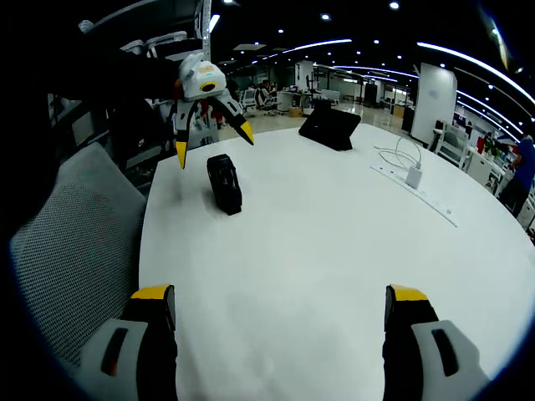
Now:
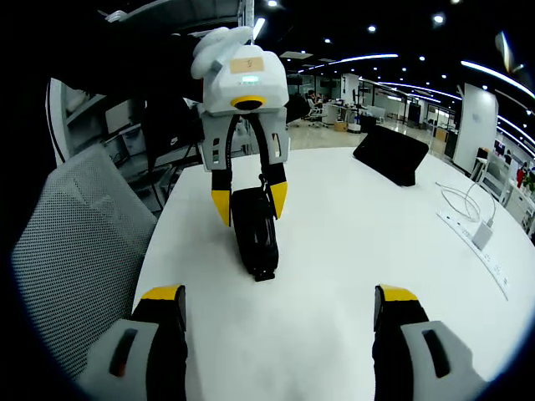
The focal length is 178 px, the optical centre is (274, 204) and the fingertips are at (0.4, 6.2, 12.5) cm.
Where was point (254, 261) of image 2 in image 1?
[225, 201]
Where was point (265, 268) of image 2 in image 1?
[234, 206]
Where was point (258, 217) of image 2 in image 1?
[226, 169]
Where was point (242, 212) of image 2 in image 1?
[215, 168]
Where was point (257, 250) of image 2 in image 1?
[227, 192]
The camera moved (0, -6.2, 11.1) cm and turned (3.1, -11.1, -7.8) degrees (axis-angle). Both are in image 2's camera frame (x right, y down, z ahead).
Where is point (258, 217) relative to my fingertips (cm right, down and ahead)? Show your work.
In image 1: (226, 169)
Lens distortion: small
Corrected for the turn = (226, 169) rotated by (-3.1, 11.1, 7.8) degrees = (266, 176)
Disparity in y = 176 - 217 = -41 px
Pixels from centre = 176 - 204 = -28 px
Depth = (focal length × move down - pixels from centre × move ahead) / disparity = (178 × (-6.2) - (-28) × 11.1) / (-41) = (-1103.6 - (-310.8)) / (-41) = -792.8 / (-41) = 19.3 cm
Right of the camera = (x - centre x) × depth / focal length = (258 - 274) × 19.3 / 178 = -1.7 cm
Down from the camera = (y - centre y) × depth / focal length = (217 - 204) × 19.3 / 178 = 1.4 cm
Offset = (right, down, depth) - fingertips = (-1.7, 1.4, 19.3) - (0.4, 6.2, 12.5) = (-2.1, -4.8, 6.8) cm
Between the fingers? no
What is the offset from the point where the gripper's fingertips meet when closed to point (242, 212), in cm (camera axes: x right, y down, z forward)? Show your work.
In image 1: (215, 168)
Lens distortion: too large to triangulate
Depth ≈ 18.5 cm
Right of the camera = (x - centre x) × depth / focal length = (242 - 274) × 18.5 / 178 = -3.3 cm
Down from the camera = (y - centre y) × depth / focal length = (212 - 204) × 18.5 / 178 = 0.8 cm
Offset = (right, down, depth) - fingertips = (-3.3, 0.8, 18.5) - (0.4, 6.2, 12.5) = (-3.7, -5.4, 6.0) cm
Between the fingers? no
